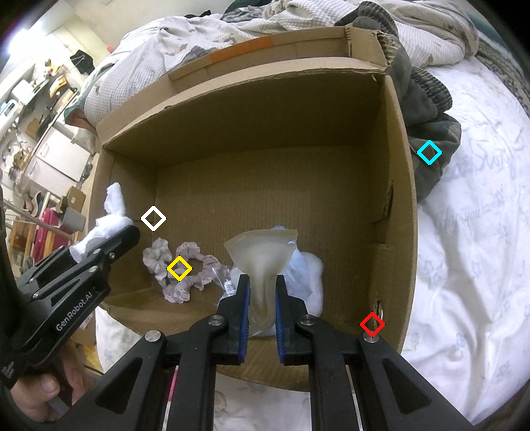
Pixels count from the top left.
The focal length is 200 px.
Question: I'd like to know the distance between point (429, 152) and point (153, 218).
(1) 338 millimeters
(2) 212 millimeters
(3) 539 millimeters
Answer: (1)

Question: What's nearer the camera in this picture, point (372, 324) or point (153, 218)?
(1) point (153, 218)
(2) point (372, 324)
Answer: (2)

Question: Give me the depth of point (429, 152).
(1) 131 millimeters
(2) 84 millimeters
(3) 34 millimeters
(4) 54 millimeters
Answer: (1)

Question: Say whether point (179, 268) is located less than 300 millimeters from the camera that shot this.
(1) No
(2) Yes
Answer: (2)

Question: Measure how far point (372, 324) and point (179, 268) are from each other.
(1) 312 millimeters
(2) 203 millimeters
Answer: (2)

